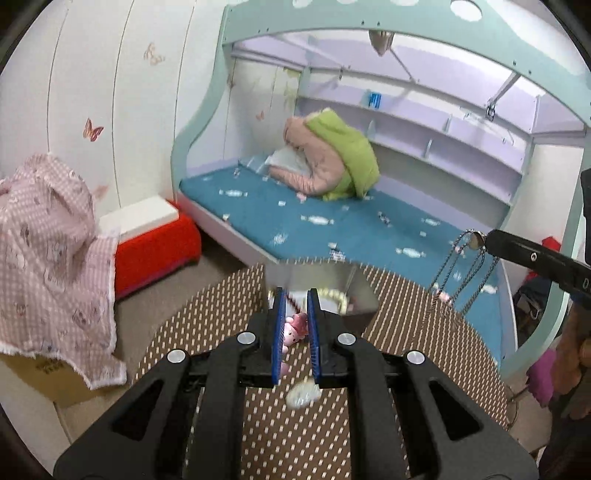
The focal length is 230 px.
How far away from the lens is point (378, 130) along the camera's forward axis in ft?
4.880

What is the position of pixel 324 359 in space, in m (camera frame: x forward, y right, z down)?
(0.072, 0.010, 0.043)

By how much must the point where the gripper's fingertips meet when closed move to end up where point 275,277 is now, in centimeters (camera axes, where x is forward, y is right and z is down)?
(19.4, -3.0, 2.3)

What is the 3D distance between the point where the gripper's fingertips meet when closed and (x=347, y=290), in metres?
0.243

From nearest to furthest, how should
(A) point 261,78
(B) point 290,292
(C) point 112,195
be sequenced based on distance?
(B) point 290,292, (C) point 112,195, (A) point 261,78

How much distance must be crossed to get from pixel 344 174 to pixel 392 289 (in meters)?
1.033

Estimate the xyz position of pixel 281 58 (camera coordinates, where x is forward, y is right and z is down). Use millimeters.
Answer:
(1360, -112, -1395)

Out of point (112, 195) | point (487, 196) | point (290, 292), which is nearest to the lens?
point (290, 292)

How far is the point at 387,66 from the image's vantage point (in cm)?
123.9

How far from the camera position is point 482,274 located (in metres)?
0.936

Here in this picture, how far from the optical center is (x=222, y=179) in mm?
1399

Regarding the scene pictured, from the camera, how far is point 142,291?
1.049 metres

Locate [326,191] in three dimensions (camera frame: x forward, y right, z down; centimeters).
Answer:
(135.2, 18.4, -28.4)

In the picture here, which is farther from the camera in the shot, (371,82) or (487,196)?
(371,82)

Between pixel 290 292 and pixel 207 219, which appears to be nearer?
pixel 290 292

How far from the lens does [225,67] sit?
3.600 ft

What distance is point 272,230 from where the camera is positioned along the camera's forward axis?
3.338 ft

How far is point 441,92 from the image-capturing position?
43.84 inches

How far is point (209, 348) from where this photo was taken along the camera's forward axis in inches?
9.98

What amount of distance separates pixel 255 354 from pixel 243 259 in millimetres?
997

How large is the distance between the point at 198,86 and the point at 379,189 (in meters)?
1.518

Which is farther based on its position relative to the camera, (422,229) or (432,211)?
(432,211)

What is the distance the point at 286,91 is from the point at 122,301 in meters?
1.930

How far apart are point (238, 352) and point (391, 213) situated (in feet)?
4.815

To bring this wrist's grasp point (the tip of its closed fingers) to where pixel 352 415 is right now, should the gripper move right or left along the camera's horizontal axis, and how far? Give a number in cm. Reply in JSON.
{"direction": "right", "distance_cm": 1.7}

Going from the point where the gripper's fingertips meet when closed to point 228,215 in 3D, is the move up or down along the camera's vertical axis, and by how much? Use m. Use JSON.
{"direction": "up", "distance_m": 0.146}

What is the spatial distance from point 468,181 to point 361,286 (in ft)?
4.685
